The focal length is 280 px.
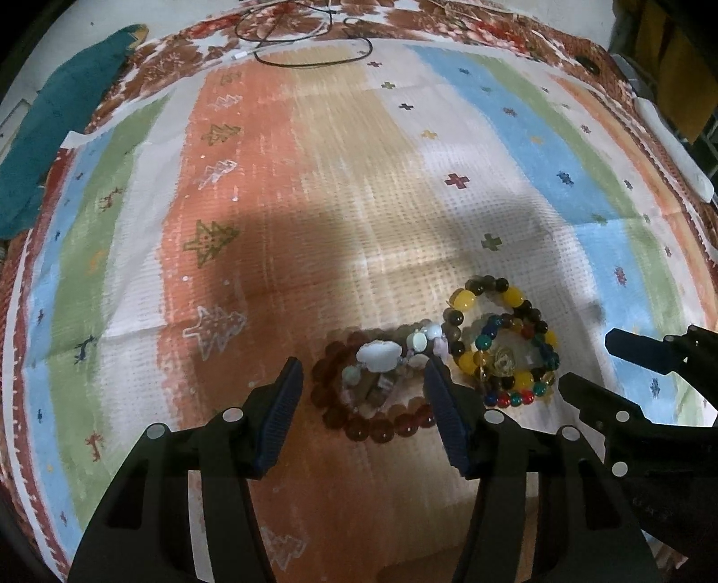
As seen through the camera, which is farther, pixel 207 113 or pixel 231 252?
pixel 207 113

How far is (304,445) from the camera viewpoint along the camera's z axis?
5.08 inches

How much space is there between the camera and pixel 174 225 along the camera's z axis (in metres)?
0.172

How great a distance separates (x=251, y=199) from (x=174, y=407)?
0.152 m

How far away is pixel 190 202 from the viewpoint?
0.593 feet

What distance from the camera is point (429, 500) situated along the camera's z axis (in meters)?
0.121

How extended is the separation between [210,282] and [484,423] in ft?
0.552

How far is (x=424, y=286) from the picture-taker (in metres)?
0.165

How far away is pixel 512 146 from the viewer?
221 mm

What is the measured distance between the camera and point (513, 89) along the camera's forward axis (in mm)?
282

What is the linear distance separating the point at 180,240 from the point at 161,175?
9.9 cm

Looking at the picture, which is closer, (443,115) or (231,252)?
(231,252)

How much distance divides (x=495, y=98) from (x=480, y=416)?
0.372 meters

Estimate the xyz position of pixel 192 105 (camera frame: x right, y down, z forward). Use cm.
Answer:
(-21.6, -24.1, 23.5)

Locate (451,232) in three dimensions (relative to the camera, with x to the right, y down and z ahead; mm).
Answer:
(60, -43, 179)

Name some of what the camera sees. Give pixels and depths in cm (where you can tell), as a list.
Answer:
- black cord (314,65)
- red bead bracelet (381,430)
- striped patterned cloth (314,179): 19.2 cm
- teal cloth (58,134)
- multicoloured bead bracelet (516,397)
- pastel charm bracelet (379,354)

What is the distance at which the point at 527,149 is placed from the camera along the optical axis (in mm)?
222

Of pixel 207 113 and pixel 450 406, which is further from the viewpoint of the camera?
pixel 207 113
